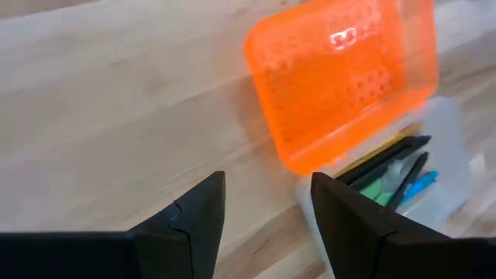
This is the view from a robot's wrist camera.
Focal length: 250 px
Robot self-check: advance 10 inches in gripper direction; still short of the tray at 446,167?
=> no
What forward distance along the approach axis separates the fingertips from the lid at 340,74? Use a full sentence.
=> Projected onto the approach axis, the distance from the fingertips to the lid at 340,74 comes to 0.174 metres.
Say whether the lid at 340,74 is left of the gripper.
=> no
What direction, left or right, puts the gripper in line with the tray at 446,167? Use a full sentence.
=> Horizontally, the tray at 446,167 is offset from the gripper to the right.
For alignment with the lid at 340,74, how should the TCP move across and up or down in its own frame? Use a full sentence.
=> Aligning the claw with the lid at 340,74 in the tool frame takes 0.084 metres right and 0.033 metres up.
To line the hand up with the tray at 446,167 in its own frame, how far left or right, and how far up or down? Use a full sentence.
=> To center the tray at 446,167 on the tool axis, the gripper moves 0.260 metres right and 0.096 metres down.
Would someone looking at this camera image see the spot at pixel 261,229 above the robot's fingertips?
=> No.
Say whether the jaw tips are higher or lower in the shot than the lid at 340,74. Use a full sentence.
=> In the shot, the jaw tips appear lower than the lid at 340,74.
